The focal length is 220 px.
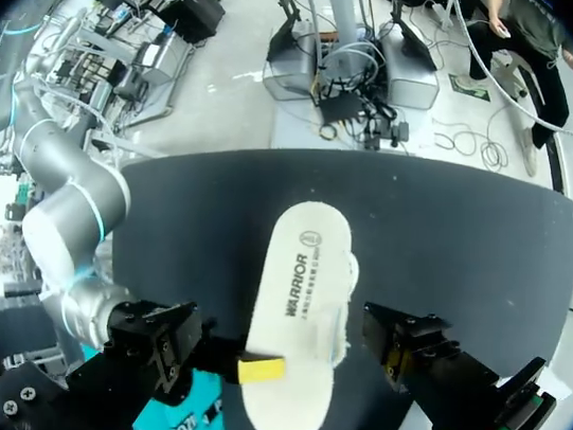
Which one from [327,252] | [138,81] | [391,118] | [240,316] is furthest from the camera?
[138,81]

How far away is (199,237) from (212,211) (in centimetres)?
5.6

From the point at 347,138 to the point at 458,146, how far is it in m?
0.586

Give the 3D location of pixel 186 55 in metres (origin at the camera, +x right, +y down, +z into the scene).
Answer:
(-0.862, -1.446, 1.479)

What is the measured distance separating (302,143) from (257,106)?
427 mm

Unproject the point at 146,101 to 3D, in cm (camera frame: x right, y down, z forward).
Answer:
(-123.9, -105.6, 154.2)

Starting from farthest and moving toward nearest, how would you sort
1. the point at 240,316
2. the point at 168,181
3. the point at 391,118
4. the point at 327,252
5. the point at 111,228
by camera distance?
the point at 391,118 → the point at 168,181 → the point at 240,316 → the point at 111,228 → the point at 327,252

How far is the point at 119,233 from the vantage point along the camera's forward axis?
49.0cm

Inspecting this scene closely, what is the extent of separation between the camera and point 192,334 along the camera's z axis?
3.23 inches

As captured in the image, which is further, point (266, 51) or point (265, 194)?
point (266, 51)

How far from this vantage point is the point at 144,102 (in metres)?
1.547

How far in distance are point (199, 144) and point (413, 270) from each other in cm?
141.2

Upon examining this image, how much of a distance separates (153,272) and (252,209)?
292 mm

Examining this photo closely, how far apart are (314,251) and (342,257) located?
2.3 centimetres

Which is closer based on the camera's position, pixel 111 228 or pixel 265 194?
pixel 111 228

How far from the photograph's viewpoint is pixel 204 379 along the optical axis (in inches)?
12.38

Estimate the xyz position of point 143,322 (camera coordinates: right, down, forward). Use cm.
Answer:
(-5.3, 3.9, 6.3)

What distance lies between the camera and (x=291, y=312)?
16.8 centimetres

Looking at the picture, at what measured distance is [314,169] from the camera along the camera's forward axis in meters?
0.336

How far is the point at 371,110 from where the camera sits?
3.058 ft

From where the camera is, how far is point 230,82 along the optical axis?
1327 mm

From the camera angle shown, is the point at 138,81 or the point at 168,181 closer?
the point at 168,181

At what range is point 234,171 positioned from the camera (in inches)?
14.98
